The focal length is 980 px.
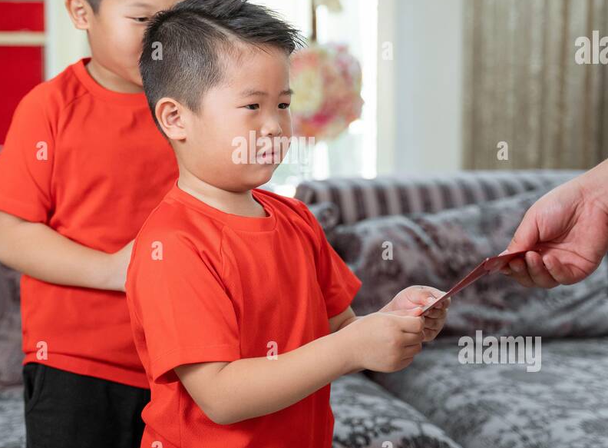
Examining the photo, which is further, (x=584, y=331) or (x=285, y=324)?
(x=584, y=331)

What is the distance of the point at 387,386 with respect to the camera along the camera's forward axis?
6.93 ft

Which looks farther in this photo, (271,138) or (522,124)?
(522,124)

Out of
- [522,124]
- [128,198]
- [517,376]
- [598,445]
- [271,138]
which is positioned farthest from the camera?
[522,124]

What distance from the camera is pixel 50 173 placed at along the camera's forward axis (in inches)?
38.6

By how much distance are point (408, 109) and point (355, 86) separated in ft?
5.79

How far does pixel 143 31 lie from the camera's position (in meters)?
0.91

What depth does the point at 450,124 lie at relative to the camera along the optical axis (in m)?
3.95

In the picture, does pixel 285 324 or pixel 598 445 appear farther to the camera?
pixel 598 445

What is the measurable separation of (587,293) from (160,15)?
160cm

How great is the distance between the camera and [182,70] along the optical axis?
2.70 ft

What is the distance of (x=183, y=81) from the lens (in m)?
0.82

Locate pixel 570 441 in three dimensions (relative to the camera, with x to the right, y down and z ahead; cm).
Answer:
(44, 36, 165)

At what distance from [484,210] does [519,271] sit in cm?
145

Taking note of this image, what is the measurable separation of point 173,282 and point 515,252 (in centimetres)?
27

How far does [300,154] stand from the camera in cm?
250

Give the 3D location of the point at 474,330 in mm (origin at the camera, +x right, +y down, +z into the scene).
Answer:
(373, 233, 2156)

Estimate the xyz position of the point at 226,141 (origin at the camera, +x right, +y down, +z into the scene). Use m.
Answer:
(-0.06, -0.07, 0.80)

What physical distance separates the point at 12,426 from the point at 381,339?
114 centimetres

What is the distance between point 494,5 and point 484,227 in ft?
5.44

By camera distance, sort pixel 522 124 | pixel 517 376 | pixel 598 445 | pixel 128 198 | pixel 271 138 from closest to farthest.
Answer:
pixel 271 138, pixel 128 198, pixel 598 445, pixel 517 376, pixel 522 124

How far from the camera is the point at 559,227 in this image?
2.77 feet

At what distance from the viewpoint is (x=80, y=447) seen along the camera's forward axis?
1.03m
